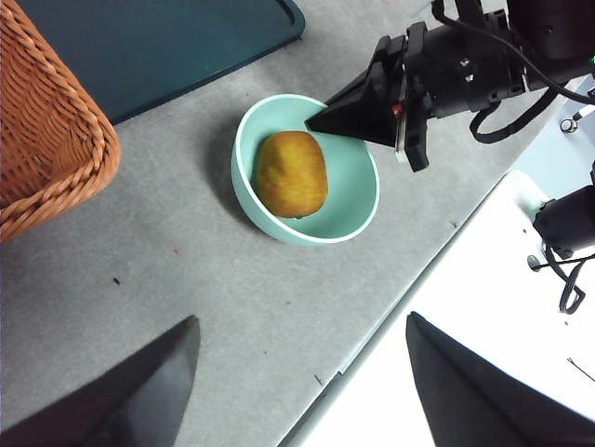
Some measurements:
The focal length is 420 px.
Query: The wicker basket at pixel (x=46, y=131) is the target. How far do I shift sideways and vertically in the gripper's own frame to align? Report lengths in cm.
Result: 16.2 centimeters left, 3.2 centimeters up
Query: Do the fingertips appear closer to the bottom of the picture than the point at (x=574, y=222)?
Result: yes
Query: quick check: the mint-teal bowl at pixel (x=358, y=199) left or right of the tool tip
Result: right
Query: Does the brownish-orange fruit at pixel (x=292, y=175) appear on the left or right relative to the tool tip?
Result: left
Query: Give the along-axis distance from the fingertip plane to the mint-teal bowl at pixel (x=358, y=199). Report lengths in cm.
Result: 21.5 centimeters
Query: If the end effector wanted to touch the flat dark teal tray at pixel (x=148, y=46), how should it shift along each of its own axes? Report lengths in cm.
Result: 13.0 centimeters left, 8.6 centimeters up, 27.4 centimeters forward
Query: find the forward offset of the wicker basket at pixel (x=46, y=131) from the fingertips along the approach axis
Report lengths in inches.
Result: 6.4 inches
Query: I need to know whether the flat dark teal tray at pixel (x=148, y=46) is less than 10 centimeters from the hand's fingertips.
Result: no
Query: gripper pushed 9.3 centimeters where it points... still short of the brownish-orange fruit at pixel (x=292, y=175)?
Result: yes
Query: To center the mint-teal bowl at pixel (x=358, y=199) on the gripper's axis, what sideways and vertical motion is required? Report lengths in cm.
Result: 4.2 centimeters right, 2.8 centimeters down
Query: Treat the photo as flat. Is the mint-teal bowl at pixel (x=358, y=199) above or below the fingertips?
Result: above
